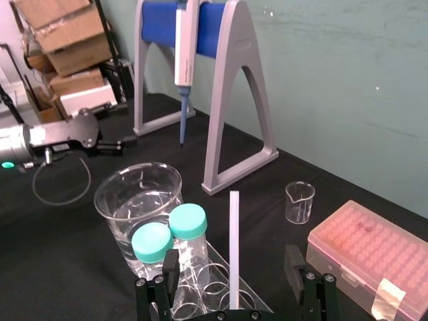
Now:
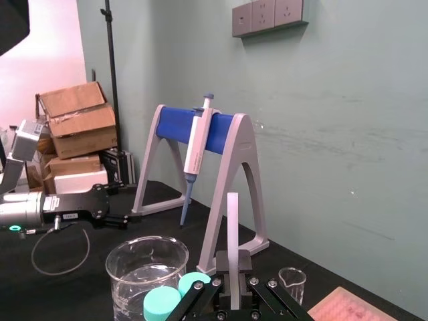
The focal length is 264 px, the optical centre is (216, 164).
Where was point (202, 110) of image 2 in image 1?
[185, 1]
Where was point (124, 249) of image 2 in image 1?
[116, 180]
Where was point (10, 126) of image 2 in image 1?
[0, 45]
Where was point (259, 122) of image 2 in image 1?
[268, 8]
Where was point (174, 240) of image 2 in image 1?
[166, 166]
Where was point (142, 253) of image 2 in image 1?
[135, 181]
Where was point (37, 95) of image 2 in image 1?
[12, 3]
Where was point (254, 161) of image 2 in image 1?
[256, 63]
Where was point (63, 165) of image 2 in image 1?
[65, 84]
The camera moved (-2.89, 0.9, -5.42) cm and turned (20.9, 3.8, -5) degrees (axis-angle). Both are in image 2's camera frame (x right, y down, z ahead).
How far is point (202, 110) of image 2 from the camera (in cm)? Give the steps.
In image 1: (185, 1)
Lens distortion: small
With the camera's turn undone = (185, 1) rotated by (-20.9, -3.8, 5) degrees = (181, 110)
Shift in x = 181 - 202 = -21 px
Pixels from centre = 181 - 216 = -35 px
Depth = (focal length * move right - pixels from centre * move ahead) / shift = (264 * (-2.89) - (-35) * (-5.42)) / (-21) = (-762.96 - 189.7) / (-21) = -952.66 / (-21) = 45.4 cm
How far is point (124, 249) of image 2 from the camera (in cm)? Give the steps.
In image 1: (116, 180)
Lens distortion: small
With the camera's turn undone = (116, 180) rotated by (-20.9, -3.8, 5) degrees = (79, 274)
Shift in x = 79 - 124 = -45 px
Pixels from centre = 79 - 216 = -137 px
Depth = (focal length * move right - pixels from centre * move ahead) / shift = (264 * (-2.89) - (-137) * (-5.42)) / (-45) = (-762.96 - 742.54) / (-45) = -1505.5 / (-45) = 33.5 cm
